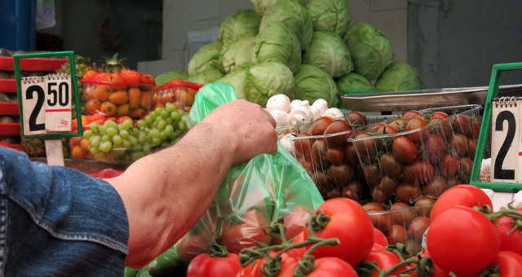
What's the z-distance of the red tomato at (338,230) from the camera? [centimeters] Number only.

87.5

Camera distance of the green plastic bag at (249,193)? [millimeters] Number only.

1122

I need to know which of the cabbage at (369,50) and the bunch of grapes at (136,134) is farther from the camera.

cabbage

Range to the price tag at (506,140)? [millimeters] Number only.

1144

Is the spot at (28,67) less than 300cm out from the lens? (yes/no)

yes

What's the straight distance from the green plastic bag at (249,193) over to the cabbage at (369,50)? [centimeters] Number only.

157.9

